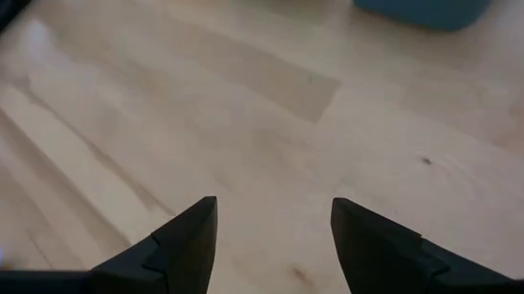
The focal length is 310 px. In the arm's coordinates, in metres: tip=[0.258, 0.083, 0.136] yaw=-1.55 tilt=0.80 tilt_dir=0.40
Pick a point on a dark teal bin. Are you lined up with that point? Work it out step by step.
Dark teal bin: pixel (442, 3)
Spot straight below the gripper: (329, 242)
Error right in the image ~ 0.107 m
Error up in the image ~ 0.175 m
Image right, in the arm's axes = (cos(yaw), sin(yaw)) = (cos(-1.55), sin(-1.55)) = (0.021, -1.000)
Image up, in the arm's axes = (-sin(yaw), cos(yaw)) = (1.000, 0.021)
Move = error right * image right + error up * image up = 0.107 * (0.021, -1.000) + 0.175 * (1.000, 0.021) = (0.177, -0.103) m
New position = tip + move = (0.258, 0.083) + (0.177, -0.103) = (0.435, -0.020) m
Length of the move = sqrt(0.177**2 + (-0.103)**2) = 0.205 m
Lined up (within 0.02 m)? 0.205 >= 0.02, so no
